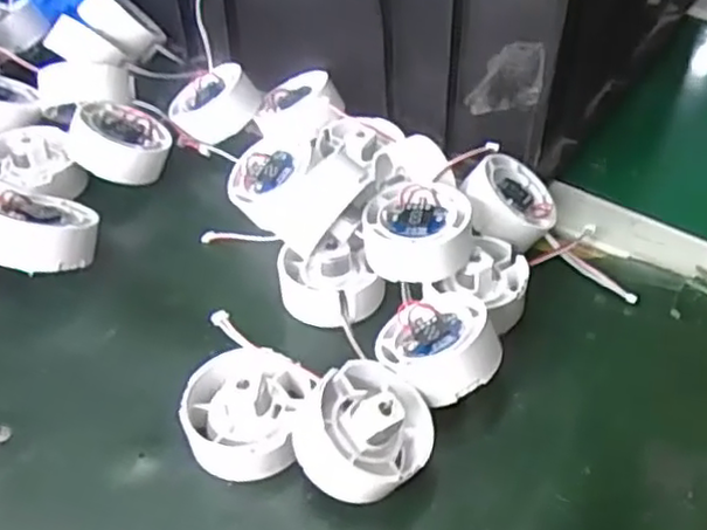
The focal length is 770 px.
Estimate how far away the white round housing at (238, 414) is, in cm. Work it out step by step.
Edges: (182, 392), (310, 391)
True span: about 5.7 cm
Span in the image = sqrt((310 - 182)^2 + (392 - 391)^2) = 128 px
Distance = focal length * true span / span in the image = 770 * 5.7 / 128 = 34.3 cm
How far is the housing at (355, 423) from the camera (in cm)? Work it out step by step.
Edges: (360, 359), (360, 504)
True span: about 6.2 cm
Span in the image = 504 - 359 = 145 px
Distance = focal length * true span / span in the image = 770 * 6.2 / 145 = 32.9 cm
